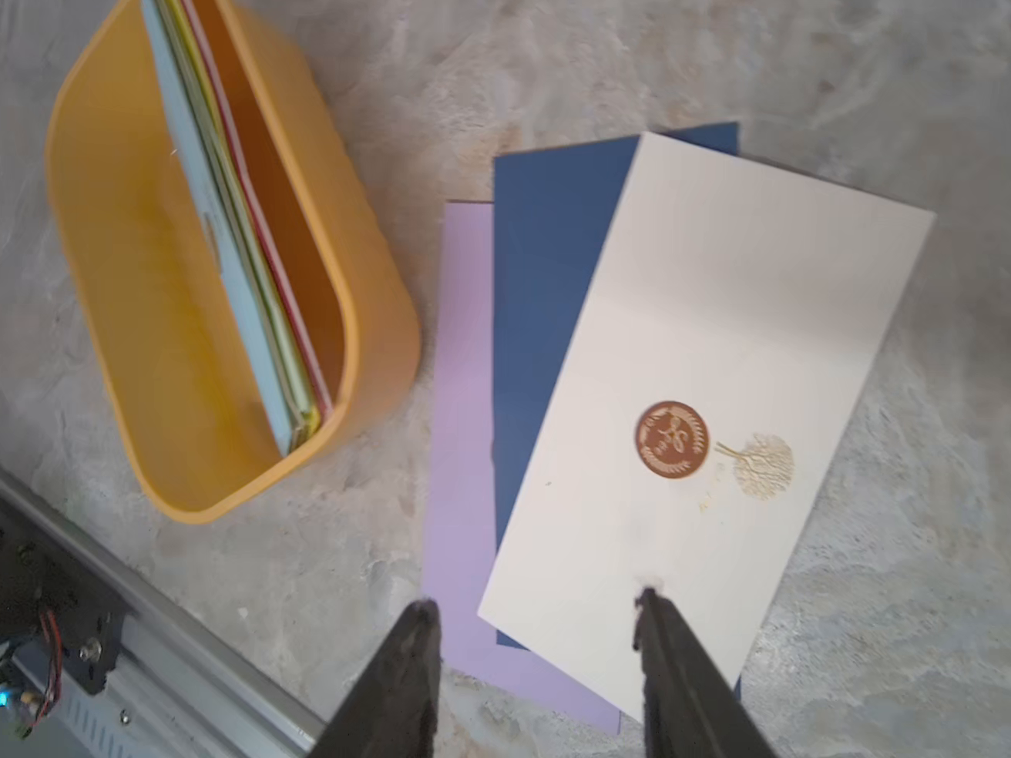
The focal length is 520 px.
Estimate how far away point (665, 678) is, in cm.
7.3
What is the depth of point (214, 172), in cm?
24.0
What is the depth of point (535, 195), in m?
0.25
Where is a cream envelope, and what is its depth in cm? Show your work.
Position in the image: (737, 315)
Endpoints: (603, 695), (789, 172)
Apparent span = √((789 - 603)² + (695 - 172)²) = 555 px
Real span ≈ 22.9 cm
Distance = focal length × real span / apparent span = 520 × 22.9 / 555 = 21.5 cm
